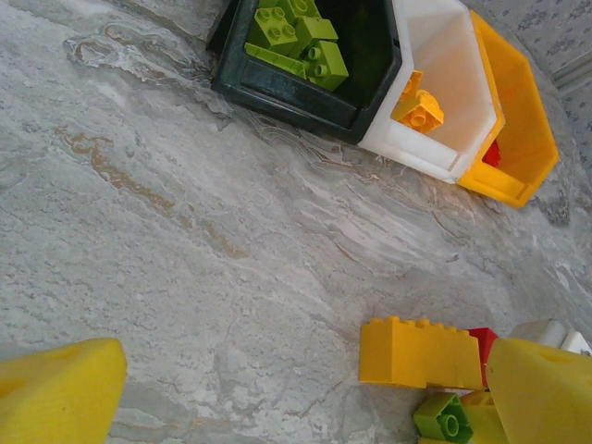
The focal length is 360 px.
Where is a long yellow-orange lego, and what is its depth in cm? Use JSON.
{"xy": [418, 352], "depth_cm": 24.4}
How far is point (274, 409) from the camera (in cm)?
20.9
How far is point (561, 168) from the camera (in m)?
0.608
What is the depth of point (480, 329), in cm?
30.1
